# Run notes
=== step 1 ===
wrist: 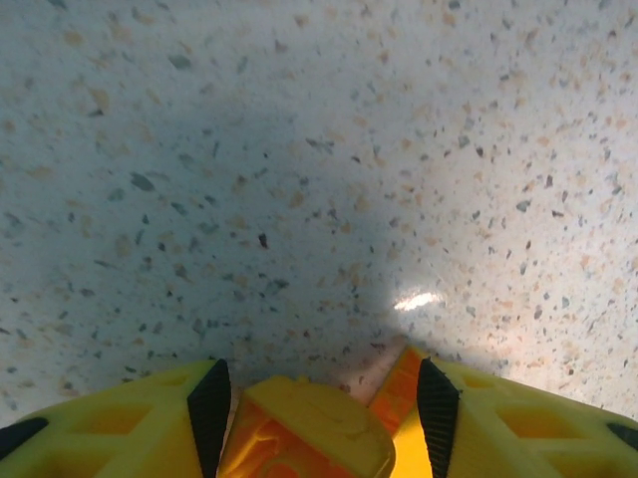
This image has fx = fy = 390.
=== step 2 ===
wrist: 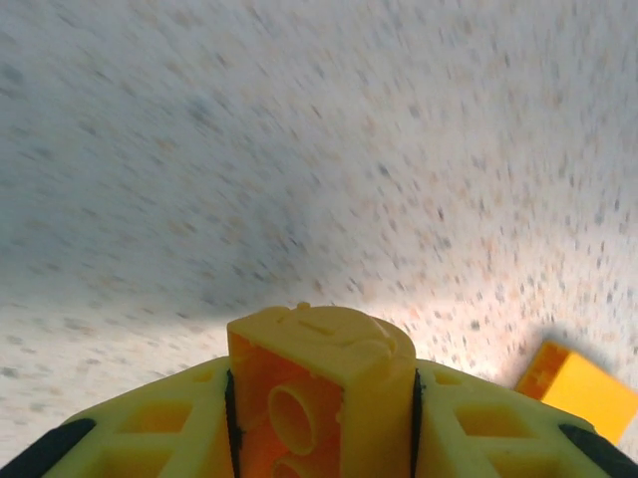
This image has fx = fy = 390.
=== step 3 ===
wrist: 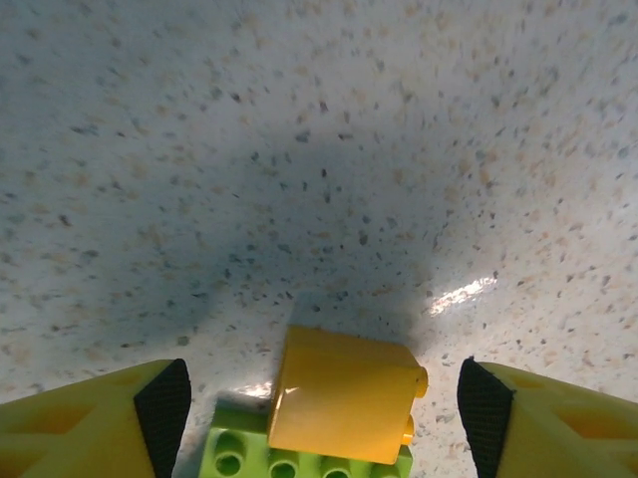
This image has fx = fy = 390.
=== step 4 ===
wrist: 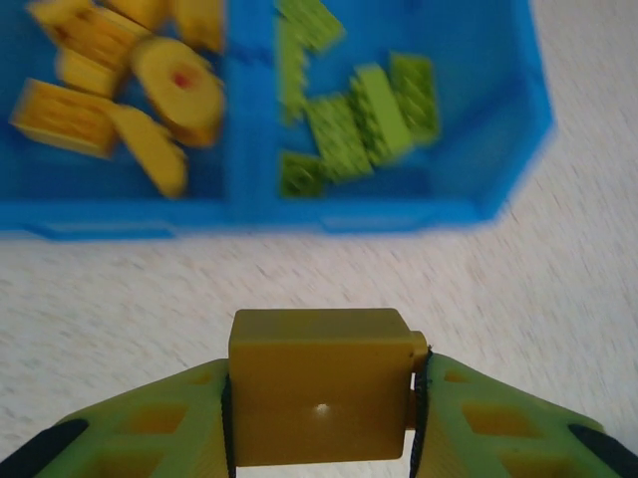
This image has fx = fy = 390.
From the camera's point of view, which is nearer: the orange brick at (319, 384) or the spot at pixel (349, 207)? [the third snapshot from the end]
orange brick at (319, 384)
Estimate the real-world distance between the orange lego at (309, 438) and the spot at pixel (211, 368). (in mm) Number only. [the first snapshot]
25
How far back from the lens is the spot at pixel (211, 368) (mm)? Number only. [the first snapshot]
82
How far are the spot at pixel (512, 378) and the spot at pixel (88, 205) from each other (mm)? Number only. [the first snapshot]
127
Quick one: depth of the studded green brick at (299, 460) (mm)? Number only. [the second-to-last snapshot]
116
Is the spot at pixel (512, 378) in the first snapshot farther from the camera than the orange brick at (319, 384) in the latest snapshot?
yes
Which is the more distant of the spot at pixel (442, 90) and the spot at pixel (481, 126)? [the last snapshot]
spot at pixel (442, 90)
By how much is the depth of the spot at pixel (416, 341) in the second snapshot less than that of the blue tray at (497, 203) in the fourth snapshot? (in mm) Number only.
76
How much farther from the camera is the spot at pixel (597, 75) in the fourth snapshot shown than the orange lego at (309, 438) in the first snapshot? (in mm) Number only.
292
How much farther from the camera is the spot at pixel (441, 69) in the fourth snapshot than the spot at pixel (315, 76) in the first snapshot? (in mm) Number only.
197
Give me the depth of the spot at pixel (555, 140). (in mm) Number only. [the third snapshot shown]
116
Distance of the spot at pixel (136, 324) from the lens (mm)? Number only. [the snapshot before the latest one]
115
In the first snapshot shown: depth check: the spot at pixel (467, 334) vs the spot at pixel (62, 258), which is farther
spot at pixel (467, 334)
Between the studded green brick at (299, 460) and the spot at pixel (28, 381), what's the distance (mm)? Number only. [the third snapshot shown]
85
